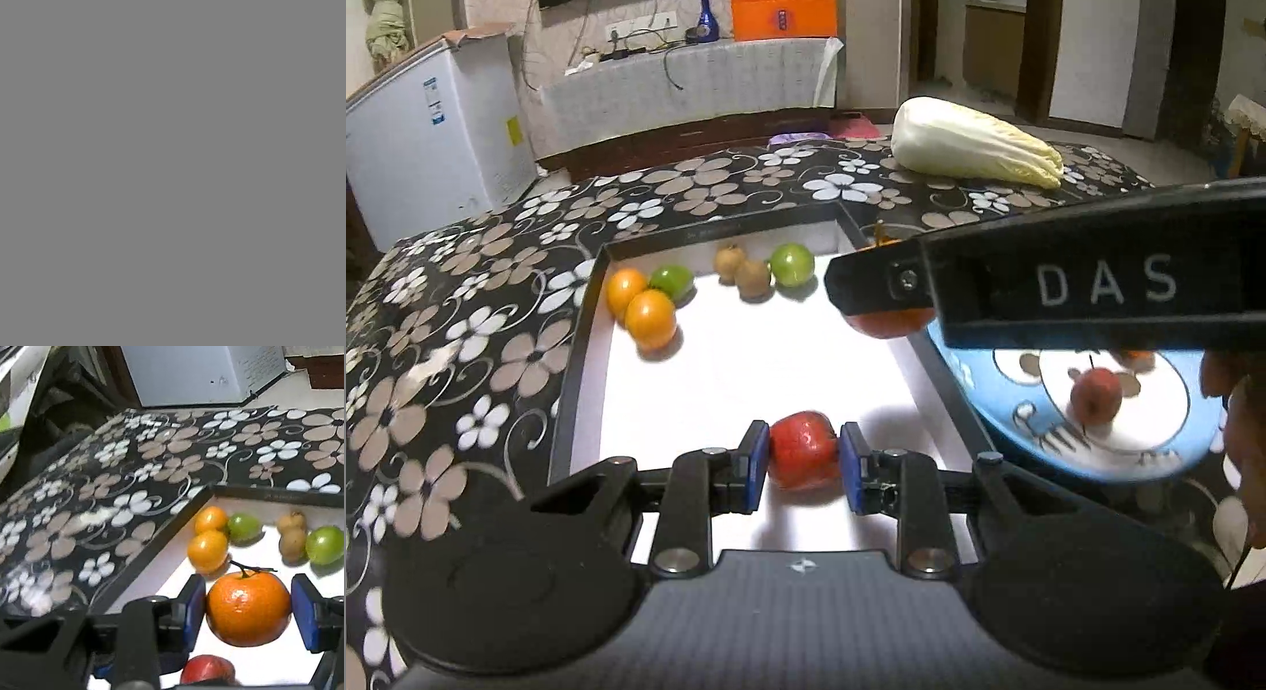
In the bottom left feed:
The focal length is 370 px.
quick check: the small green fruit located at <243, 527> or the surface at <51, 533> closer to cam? the small green fruit located at <243, 527>
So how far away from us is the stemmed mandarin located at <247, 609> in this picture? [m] 0.124 m
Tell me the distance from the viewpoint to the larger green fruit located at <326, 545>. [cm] 26.3 cm
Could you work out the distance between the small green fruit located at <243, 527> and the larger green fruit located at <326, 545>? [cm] 8.3 cm
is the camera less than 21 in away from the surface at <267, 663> yes
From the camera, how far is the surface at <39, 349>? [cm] 113.7 cm
